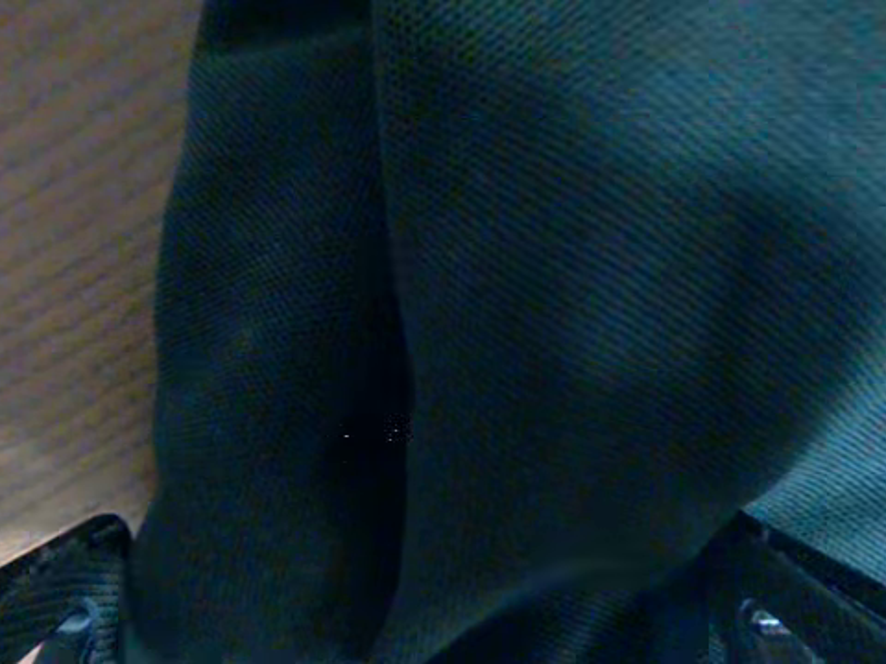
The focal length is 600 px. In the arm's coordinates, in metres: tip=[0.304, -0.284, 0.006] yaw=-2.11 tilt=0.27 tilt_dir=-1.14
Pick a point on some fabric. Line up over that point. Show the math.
Fabric: at (617, 310)
Spot straight below the gripper: (412, 545)
Gap right in the picture ≈ 0.021 m
Gap up in the picture ≈ 0.041 m
Picture right, in the arm's axes = (cos(yaw), sin(yaw)) = (cos(-2.11), sin(-2.11)) = (-0.513, -0.858)
Picture up, in the arm's axes = (-sin(yaw), cos(yaw)) = (0.858, -0.513)
Move = gap right · picture right + gap up · picture up = 0.021 · (-0.513, -0.858) + 0.041 · (0.858, -0.513) = (0.024, -0.039) m
Goal = tip + move = (0.304, -0.284) + (0.024, -0.039) = (0.328, -0.323) m
Distance to move = √(0.024² + (-0.039)²) = 0.046 m
Lined up to begin with (within 0.02 m)? 0.046 ≥ 0.02, so no
